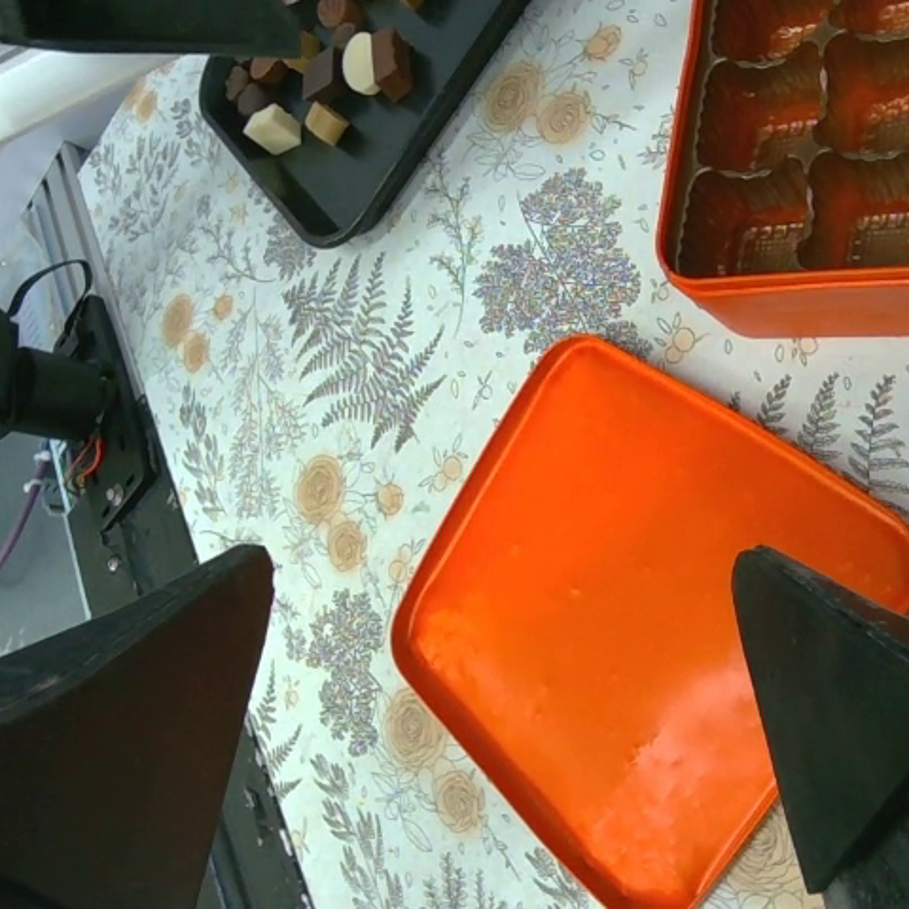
Question: To nudge the chocolate at (389, 55) with the gripper, which way should the gripper head, right or left, from the camera's view?
Answer: left

Question: If the gripper moved a little to the right in this view, would it get closer to the chocolate at (389, 55)?
Answer: no

